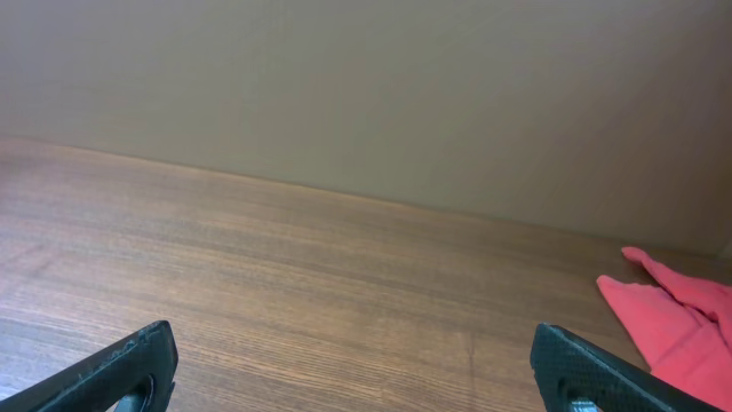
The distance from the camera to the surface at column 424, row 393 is 12 inches.
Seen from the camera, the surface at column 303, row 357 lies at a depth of 13 inches.
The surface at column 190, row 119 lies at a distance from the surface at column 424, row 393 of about 22 inches.
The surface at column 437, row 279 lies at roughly 17 inches from the camera.
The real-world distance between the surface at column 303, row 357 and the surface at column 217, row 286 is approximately 5 inches.
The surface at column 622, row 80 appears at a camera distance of 20 inches.
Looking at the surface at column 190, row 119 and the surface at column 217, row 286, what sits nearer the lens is the surface at column 217, row 286.
